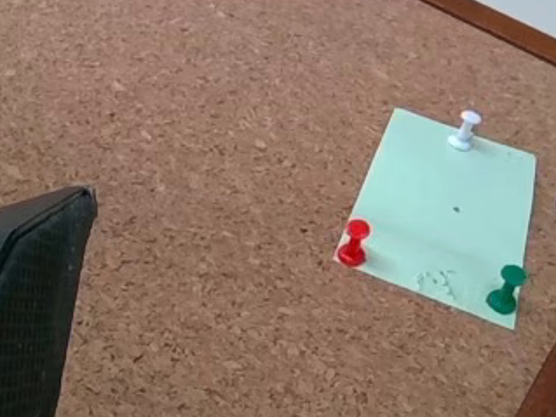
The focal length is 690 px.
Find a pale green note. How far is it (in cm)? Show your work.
Pixel: (448, 213)
Edges: (364, 182), (526, 243)
Size in the image = sqrt((526 - 364)^2 + (243 - 182)^2) = 173 px
Physical size: about 5.0 cm
Distance from the camera = focal length * physical size / size in the image = 690 * 5.0 / 173 = 19.9 cm
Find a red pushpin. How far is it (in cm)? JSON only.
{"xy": [351, 253], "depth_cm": 18.7}
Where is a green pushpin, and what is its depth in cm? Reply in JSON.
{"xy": [502, 300], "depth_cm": 18.0}
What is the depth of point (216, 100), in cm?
23.0
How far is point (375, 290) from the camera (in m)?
0.181
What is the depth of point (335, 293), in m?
0.178
